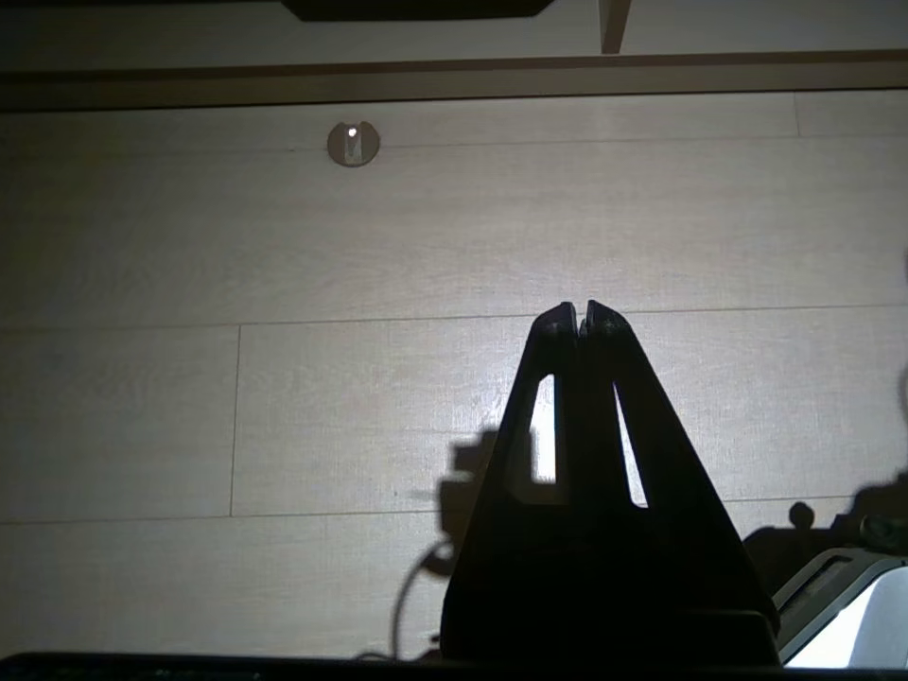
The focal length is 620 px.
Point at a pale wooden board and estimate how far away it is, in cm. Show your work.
Position in the image: (79, 427)
Edges: (74, 333), (80, 518)
Apparent size = sqrt((80 - 74)^2 + (518 - 333)^2) = 185 px
Actual size ≈ 19.3 cm
Distance from the camera = focal length * actual size / apparent size = 620 * 19.3 / 185 = 64.7 cm
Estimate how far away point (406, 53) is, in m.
0.620
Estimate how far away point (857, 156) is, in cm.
67.9
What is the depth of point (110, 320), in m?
0.654
